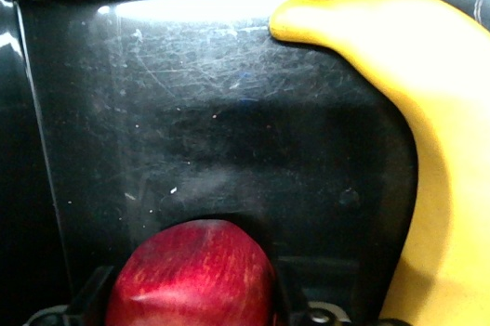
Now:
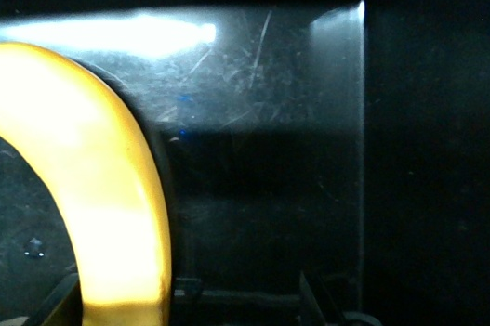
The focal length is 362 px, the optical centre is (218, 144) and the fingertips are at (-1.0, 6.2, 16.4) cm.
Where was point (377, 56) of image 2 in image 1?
out of view
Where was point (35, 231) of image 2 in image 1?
[352, 182]
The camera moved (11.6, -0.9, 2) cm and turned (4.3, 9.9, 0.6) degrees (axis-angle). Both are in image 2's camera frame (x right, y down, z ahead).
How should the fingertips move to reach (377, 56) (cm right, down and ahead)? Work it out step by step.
In image 1: out of view, so can't triangulate
Depth ≈ 14.6 cm
Right of the camera = (x − centre x) × depth ÷ focal length = (377 − 218) × 14.6 ÷ 362 = 6.4 cm
Down from the camera = (y − centre y) × depth ÷ focal length = (56 − 144) × 14.6 ÷ 362 = -3.5 cm
From the fingertips = (right, down, depth) − fingertips = (6.4, -3.5, 14.6) − (-1.0, 6.2, 16.4) = (7.4, -9.7, -1.8) cm
Is that point where the fingertips would close? no
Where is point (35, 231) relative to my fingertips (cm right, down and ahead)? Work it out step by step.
In image 1: (352, 182)
Lens distortion: small
With the camera's turn undone = (352, 182) rotated by (-4.3, -9.9, -0.6) degrees = (286, 206)
Disparity in x = 286 − 35 = 251 px
Pixels from centre = 286 − 218 = 68 px
Depth = (focal length × move right − pixels from centre × move ahead) ÷ disparity = (362 × 11.6 − 68 × 2) ÷ 251 = (4199.2 − 136) ÷ 251 = 4063.2 ÷ 251 = 16.2 cm
Right of the camera ≈ -8.3 cm
Down from the camera ≈ 4.0 cm
From the fingertips = (right, down, depth) − fingertips = (-8.3, 4.0, 16.2) − (-1.0, 6.2, 16.4) = (-7.3, -2.2, -0.2) cm
Is that point where the fingertips would close? no
